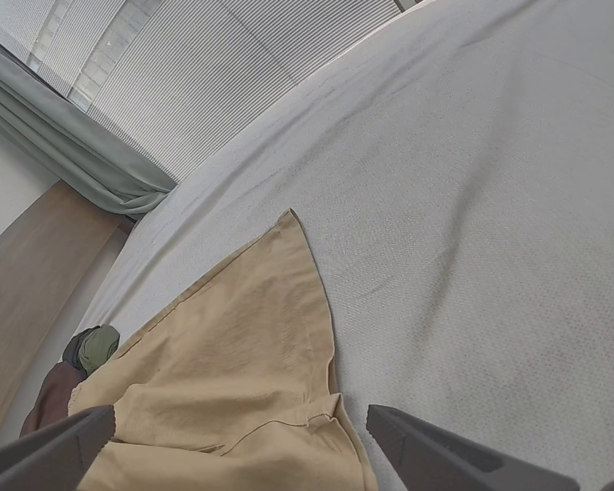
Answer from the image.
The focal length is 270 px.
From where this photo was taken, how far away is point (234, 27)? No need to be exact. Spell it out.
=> nine hundred millimetres
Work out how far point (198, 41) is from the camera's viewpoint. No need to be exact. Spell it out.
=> nine hundred six millimetres
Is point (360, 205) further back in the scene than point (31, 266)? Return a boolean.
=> false
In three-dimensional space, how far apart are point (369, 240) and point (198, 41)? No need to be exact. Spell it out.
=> one thousand one hundred sixty-eight millimetres
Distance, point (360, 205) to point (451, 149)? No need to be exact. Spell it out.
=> ninety-five millimetres
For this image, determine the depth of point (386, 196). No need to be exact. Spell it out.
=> two hundred forty-two millimetres
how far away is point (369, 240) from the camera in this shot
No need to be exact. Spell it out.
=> two hundred twenty-one millimetres
